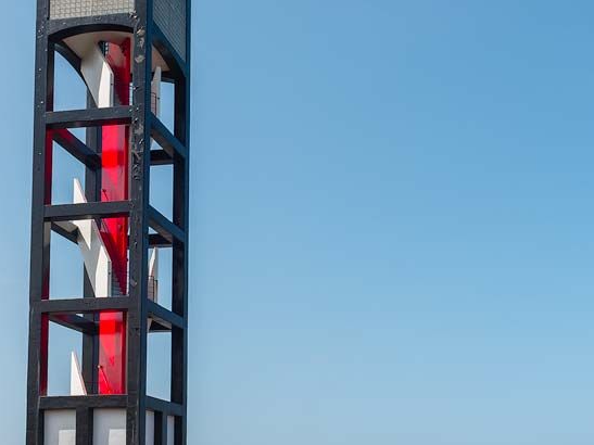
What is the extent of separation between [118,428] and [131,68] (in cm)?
1391

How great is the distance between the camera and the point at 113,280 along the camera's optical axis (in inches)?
1746

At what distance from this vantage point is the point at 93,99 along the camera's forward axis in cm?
4731

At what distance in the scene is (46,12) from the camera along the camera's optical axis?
4583 centimetres

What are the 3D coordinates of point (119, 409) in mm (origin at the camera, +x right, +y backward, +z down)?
(-6510, -42310, 6890)

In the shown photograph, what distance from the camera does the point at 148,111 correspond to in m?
44.7

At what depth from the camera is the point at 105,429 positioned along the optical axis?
42330 millimetres

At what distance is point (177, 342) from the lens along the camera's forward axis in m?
47.9

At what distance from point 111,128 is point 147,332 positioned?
8.51 meters

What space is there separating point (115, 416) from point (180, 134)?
42.7 ft

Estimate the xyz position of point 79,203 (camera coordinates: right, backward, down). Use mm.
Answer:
(-8295, -44022, -729)

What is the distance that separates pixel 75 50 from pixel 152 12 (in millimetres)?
3940

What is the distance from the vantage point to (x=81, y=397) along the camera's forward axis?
42.5 metres

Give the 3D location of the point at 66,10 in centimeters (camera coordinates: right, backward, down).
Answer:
(-911, -4572, -840)

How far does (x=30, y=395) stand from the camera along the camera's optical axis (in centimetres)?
4269

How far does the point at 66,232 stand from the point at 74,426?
7.78 m

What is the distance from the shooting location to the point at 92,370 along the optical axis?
150 ft

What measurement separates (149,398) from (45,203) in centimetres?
849
